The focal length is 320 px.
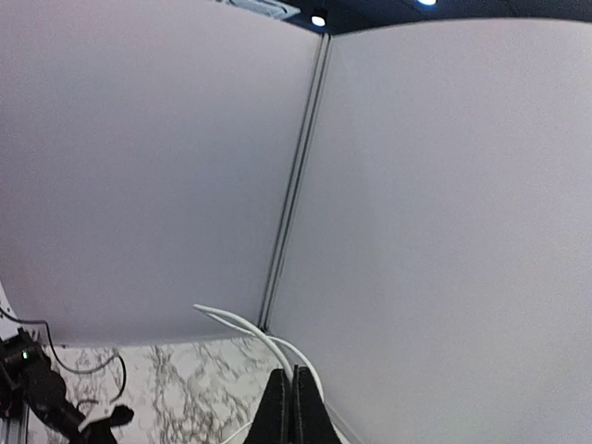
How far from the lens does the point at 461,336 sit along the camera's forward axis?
47.7cm

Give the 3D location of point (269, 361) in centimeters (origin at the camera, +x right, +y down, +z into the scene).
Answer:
(-5.6, 41.7, 87.6)

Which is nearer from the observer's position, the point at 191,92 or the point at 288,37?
the point at 191,92

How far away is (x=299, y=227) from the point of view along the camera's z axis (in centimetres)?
93.3

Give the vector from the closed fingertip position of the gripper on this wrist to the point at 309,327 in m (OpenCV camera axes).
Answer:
(0.057, 0.249, 0.755)

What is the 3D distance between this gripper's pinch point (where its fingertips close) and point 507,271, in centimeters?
47.6

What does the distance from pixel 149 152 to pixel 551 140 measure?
81.7cm

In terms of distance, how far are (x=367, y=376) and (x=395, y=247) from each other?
30.3 centimetres

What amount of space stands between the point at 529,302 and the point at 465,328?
0.417 ft

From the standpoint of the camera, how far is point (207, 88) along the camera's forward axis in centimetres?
73.2

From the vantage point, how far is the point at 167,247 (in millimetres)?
817

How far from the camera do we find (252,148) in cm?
85.3

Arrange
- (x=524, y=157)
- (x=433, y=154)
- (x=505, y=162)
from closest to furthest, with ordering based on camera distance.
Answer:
(x=524, y=157) → (x=505, y=162) → (x=433, y=154)

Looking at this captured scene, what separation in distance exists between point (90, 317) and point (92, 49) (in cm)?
69.9

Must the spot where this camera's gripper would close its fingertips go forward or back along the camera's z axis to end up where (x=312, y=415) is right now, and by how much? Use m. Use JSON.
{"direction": "back", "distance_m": 0.028}

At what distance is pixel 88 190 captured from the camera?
661mm

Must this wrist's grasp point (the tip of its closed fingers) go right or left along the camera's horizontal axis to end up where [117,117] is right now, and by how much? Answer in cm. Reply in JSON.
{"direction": "left", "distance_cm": 39.8}

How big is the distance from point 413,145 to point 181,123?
0.537m

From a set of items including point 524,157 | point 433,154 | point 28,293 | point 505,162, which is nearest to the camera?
point 524,157

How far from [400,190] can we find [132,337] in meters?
0.815

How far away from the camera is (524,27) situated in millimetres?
368

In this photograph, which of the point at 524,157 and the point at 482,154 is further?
the point at 482,154

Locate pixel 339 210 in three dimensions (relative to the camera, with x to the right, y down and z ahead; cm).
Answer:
(12.5, -2.2, 78.6)

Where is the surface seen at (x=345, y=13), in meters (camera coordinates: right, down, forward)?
(0.759, -2.741, 3.597)

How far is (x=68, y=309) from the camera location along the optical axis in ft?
2.332

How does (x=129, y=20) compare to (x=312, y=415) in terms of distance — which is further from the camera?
(x=129, y=20)

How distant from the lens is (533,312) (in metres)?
0.371
